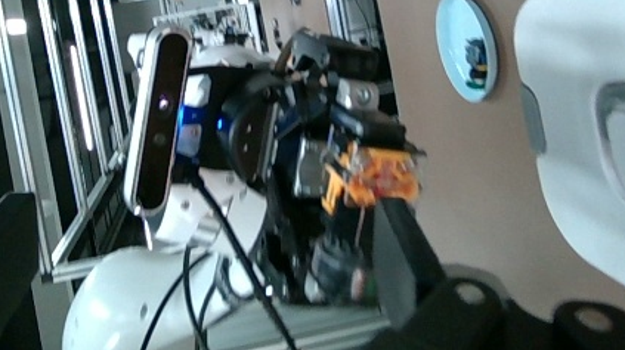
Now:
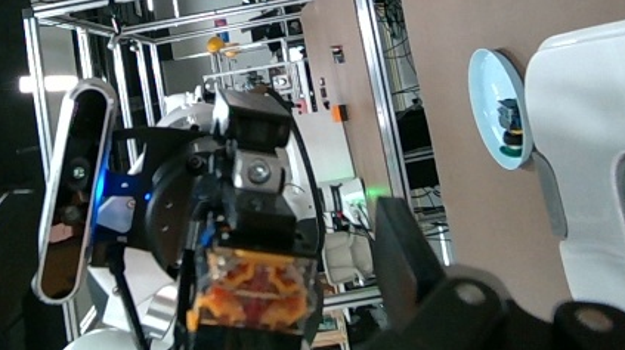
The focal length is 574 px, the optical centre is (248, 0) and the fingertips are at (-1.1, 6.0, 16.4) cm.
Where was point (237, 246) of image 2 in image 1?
[369, 148]
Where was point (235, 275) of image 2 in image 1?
[368, 169]
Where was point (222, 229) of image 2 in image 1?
[350, 137]
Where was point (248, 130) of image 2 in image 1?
[345, 63]
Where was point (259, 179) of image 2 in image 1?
[364, 100]
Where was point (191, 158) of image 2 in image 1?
[263, 90]
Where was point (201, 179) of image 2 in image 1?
[285, 105]
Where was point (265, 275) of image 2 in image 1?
[388, 167]
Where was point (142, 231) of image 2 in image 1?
[220, 152]
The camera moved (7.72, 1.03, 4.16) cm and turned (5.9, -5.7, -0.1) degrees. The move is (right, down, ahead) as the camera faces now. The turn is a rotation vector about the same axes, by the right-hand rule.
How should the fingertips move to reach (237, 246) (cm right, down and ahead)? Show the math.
Match in image 1: (369, 148)
Lens distortion: small
Corrected for the turn = (369, 148) rotated by (-5.9, 5.7, 0.1) degrees = (435, 218)
Shift in x = 435 − 237 = 198 px
Pixels from centre = 435 − 248 = 187 px
Depth = (focal length × move right − pixels from centre × move ahead) / shift = (574 × 7.72 − 187 × 4.16) / 198 = (4431.28 − 777.92) / 198 = 3653.36 / 198 = 18.5 cm
Right of the camera = (x − centre x) × depth / focal length = (237 − 248) × 18.5 / 574 = -0.4 cm
Down from the camera = (y − centre y) × depth / focal length = (246 − 0) × 18.5 / 574 = 7.9 cm
From the fingertips = (right, down, depth) − fingertips = (-0.4, 7.9, 18.5) − (-1.1, 6.0, 16.4) = (0.7, 1.9, 2.1) cm
Between the fingers? no
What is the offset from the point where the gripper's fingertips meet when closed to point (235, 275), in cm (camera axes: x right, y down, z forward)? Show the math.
Match in image 1: (368, 169)
Lens distortion: small
Corrected for the turn = (368, 169) rotated by (-5.9, 5.7, 0.1) degrees = (435, 241)
Shift in x = 435 − 235 = 200 px
Pixels from centre = 435 − 248 = 187 px
Depth = (focal length × move right − pixels from centre × move ahead) / shift = (574 × 7.72 − 187 × 4.16) / 200 = (4431.28 − 777.92) / 200 = 3653.36 / 200 = 18.3 cm
Right of the camera = (x − centre x) × depth / focal length = (235 − 248) × 18.3 / 574 = -0.4 cm
Down from the camera = (y − centre y) × depth / focal length = (275 − 0) × 18.3 / 574 = 8.8 cm
From the fingertips = (right, down, depth) − fingertips = (-0.4, 8.8, 18.3) − (-1.1, 6.0, 16.4) = (0.7, 2.8, 1.9) cm
Between the fingers? no
